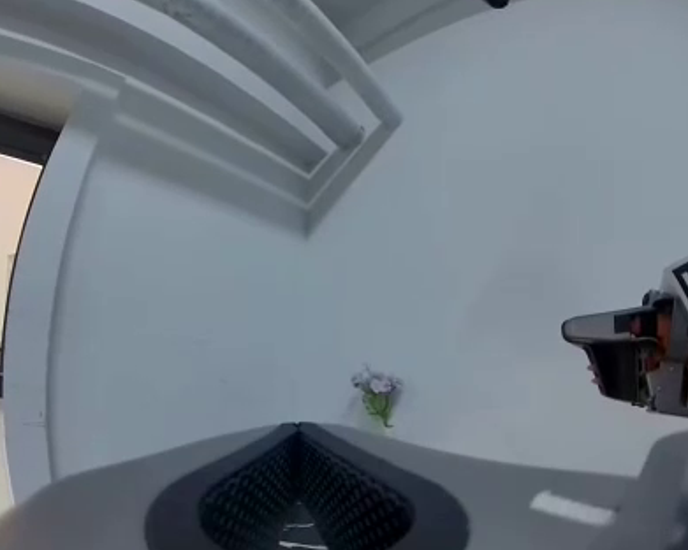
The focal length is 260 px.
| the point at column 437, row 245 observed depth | 898 mm |
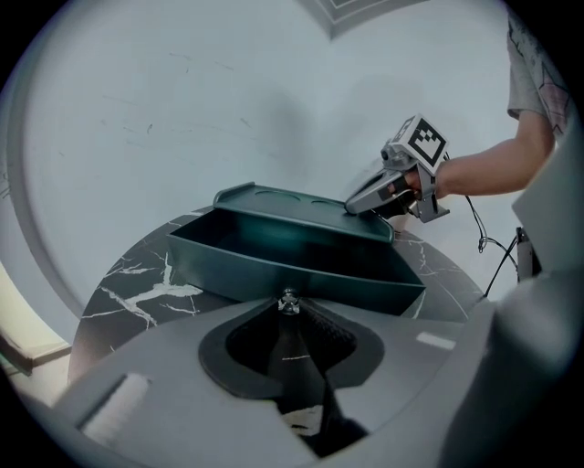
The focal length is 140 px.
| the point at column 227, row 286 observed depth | 123 mm |
